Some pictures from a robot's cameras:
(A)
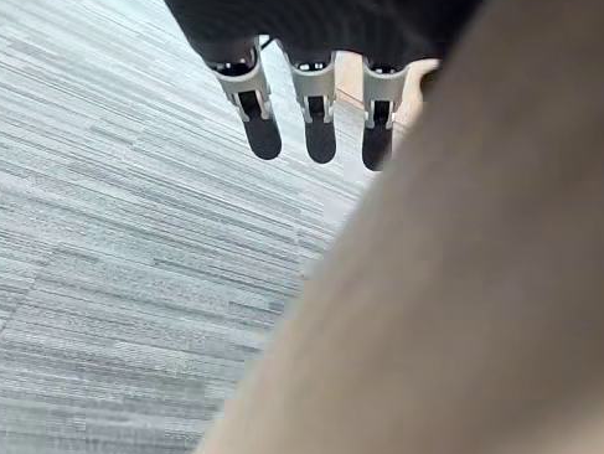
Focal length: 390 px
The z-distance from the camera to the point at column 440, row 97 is 2.5 inches.
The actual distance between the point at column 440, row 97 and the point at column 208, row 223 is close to 29.2 inches.
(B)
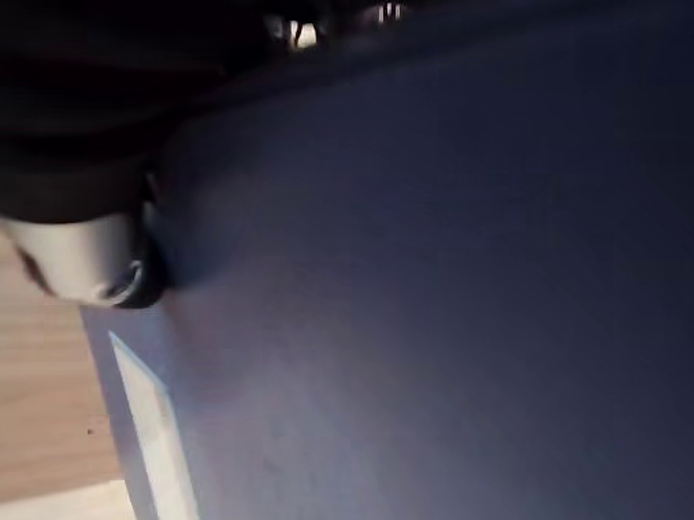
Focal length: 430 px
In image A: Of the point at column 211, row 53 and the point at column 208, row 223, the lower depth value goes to the point at column 211, row 53.
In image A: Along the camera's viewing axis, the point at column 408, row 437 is 2.6 inches out.
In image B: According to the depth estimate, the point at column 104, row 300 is 3.6 inches from the camera.
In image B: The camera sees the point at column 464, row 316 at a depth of 1.9 inches.
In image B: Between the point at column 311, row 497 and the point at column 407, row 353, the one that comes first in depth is the point at column 407, row 353.
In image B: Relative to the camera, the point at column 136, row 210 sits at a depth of 3.3 inches.
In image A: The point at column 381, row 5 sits 2.5 inches from the camera.
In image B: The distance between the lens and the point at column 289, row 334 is 2.8 inches.
